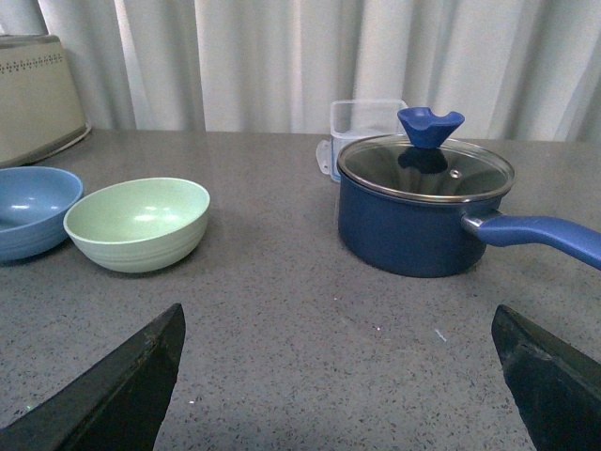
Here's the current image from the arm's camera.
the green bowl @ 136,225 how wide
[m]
Looks like 0.116 metres.

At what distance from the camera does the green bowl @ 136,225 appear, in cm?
Depth: 42.2 centimetres.

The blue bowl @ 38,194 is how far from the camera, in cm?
Close to 45.5 centimetres.

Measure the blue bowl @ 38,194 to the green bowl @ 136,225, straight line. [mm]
About 145 millimetres apart.

